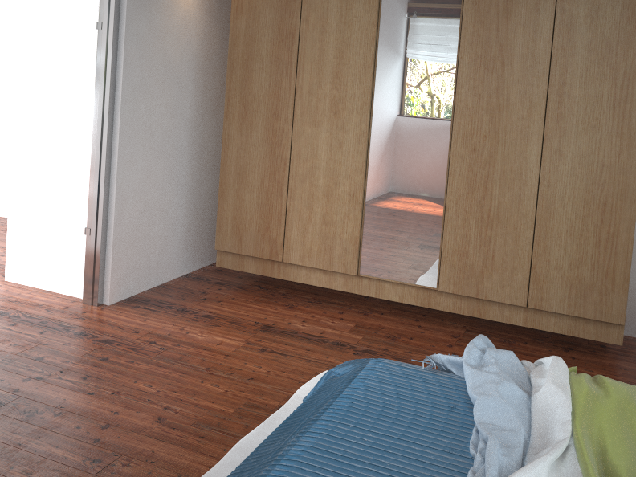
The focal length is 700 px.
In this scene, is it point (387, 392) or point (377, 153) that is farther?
point (377, 153)

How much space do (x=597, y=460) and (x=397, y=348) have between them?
1.66m

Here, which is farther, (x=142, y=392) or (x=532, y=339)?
(x=532, y=339)

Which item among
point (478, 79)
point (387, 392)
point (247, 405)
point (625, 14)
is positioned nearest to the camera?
point (387, 392)

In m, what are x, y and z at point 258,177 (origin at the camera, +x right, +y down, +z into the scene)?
(-0.33, -0.35, 3.95)

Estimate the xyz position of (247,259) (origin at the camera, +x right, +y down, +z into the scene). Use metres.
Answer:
(-0.40, 0.12, 4.10)

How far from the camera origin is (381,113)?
3.62 meters

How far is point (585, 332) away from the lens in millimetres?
3459

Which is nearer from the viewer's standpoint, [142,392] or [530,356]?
[142,392]

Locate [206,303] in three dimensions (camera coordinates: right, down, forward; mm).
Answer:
(-602, 345, 3900)

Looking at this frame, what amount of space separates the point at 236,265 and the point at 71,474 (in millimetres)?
1967

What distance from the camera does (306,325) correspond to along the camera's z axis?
3693mm

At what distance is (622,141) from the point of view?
3195 mm

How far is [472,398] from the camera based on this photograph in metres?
2.15

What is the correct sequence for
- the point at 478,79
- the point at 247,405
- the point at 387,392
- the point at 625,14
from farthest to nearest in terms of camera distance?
1. the point at 478,79
2. the point at 625,14
3. the point at 247,405
4. the point at 387,392

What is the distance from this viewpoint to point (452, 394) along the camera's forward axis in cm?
230

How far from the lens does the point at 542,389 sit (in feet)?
7.09

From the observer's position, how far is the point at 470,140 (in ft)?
11.3

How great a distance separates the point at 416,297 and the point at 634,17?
1.74m

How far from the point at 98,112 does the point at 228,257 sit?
3.75ft

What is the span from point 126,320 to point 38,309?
1.51 feet

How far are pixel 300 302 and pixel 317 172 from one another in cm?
76

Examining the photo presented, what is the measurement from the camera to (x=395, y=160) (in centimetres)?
364
